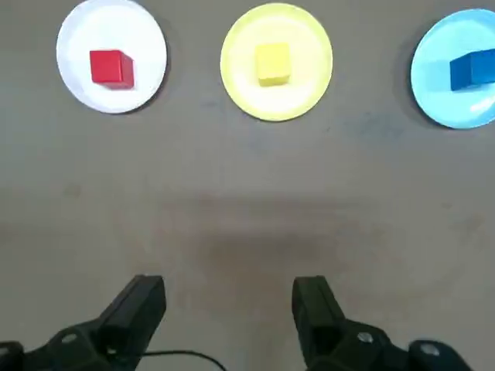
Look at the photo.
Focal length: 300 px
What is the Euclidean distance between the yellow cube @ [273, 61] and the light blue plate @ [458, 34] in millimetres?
315 mm

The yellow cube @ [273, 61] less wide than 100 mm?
Yes

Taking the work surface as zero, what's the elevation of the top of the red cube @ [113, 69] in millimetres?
50 mm

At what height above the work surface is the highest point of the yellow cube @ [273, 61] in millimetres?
51 mm

